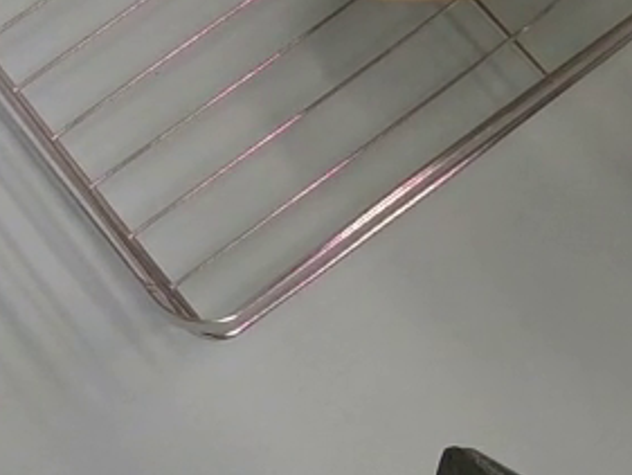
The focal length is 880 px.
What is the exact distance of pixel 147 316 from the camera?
1.279ft

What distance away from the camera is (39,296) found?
0.387 meters

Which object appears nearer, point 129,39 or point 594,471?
point 594,471

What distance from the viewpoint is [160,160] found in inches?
16.23

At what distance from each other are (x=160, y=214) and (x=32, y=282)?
6.6cm

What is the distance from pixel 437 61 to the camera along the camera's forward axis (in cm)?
44.2

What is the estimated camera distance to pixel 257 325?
0.395m

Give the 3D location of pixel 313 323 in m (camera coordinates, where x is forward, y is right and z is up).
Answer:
(0.398, -0.002, -0.038)

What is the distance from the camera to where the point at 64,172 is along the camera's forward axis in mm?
405

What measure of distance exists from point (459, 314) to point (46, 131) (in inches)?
8.16

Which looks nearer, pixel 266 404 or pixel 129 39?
pixel 266 404

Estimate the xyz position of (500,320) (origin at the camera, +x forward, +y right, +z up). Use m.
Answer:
(0.408, 0.081, -0.037)

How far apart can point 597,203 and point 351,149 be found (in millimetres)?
115

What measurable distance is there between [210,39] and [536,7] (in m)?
0.156

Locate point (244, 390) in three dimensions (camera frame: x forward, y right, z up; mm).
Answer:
(385, -32, -67)

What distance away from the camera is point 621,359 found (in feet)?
1.343

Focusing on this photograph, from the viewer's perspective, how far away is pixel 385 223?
41.5 cm

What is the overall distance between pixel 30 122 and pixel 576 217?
0.256 meters

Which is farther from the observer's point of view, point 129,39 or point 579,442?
point 129,39

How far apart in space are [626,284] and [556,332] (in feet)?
0.130

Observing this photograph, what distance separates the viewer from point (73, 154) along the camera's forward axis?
1.342ft
